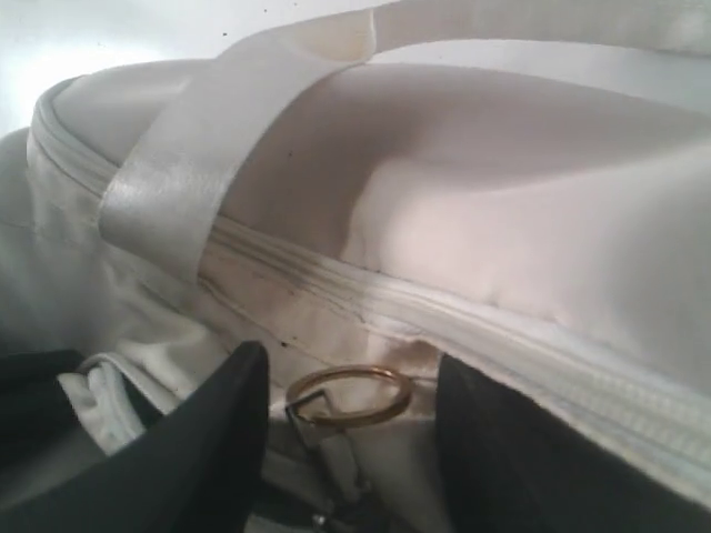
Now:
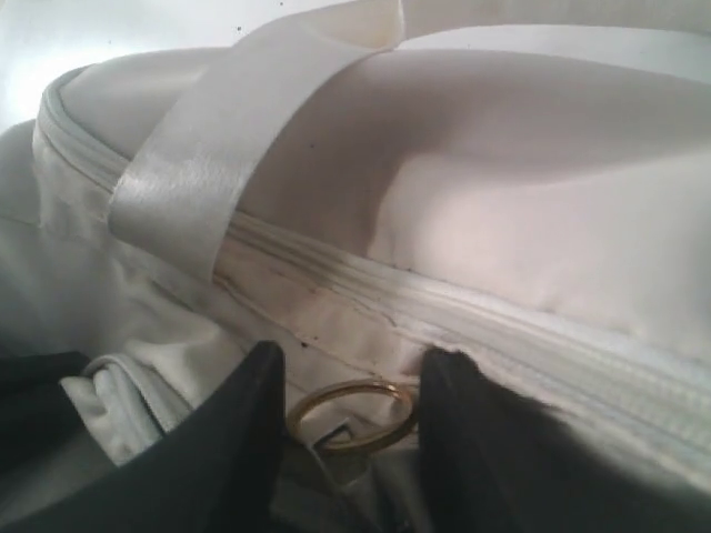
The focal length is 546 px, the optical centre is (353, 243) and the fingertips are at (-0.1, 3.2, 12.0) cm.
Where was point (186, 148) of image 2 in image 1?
[170, 155]
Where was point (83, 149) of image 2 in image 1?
[75, 156]
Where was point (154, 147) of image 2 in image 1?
[142, 154]
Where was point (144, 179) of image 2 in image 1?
[133, 184]
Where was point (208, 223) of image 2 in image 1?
[192, 228]
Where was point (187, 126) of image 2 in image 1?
[171, 135]
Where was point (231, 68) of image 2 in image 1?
[212, 81]
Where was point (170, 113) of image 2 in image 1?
[155, 123]
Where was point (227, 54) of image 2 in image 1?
[209, 67]
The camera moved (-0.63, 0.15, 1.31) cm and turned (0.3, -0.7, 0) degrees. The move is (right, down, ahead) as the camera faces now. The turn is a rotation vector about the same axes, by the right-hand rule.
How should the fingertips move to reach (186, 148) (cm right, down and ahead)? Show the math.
Match in image 1: (170, 155)
Lens distortion: small, but the parallax is too slight for a reliable depth
Estimated depth ≈ 15.2 cm
Right of the camera = (x − centre x) × depth ÷ focal length = (186 − 353) × 15.2 ÷ 546 = -4.6 cm
Down from the camera = (y − centre y) × depth ÷ focal length = (148 − 243) × 15.2 ÷ 546 = -2.6 cm
From the fingertips = (right, down, depth) − fingertips = (-4.6, -2.6, 15.2) − (-0.1, 3.2, 12.0) = (-4.5, -5.8, 3.2) cm
Would the fingertips close on that exact spot? no
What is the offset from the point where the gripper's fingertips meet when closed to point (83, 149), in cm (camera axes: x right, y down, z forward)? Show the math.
Match in image 1: (75, 156)
Lens distortion: small, but the parallax is too slight for a reliable depth
Estimated depth ≈ 16.5 cm
Right of the camera = (x − centre x) × depth ÷ focal length = (83 − 353) × 16.5 ÷ 546 = -8.2 cm
Down from the camera = (y − centre y) × depth ÷ focal length = (149 − 243) × 16.5 ÷ 546 = -2.8 cm
From the fingertips = (right, down, depth) − fingertips = (-8.2, -2.8, 16.5) − (-0.1, 3.2, 12.0) = (-8.1, -6.0, 4.5) cm
Would the fingertips close on that exact spot? no
